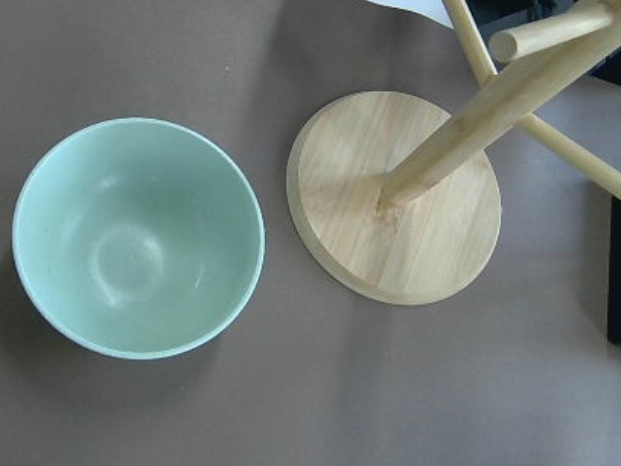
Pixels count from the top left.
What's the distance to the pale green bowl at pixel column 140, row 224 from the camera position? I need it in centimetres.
About 42.2cm.

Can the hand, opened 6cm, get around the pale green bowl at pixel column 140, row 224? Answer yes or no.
No.

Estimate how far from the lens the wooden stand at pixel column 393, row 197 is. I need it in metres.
About 0.451m.

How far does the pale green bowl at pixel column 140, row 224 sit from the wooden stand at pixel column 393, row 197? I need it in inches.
About 6.4in.

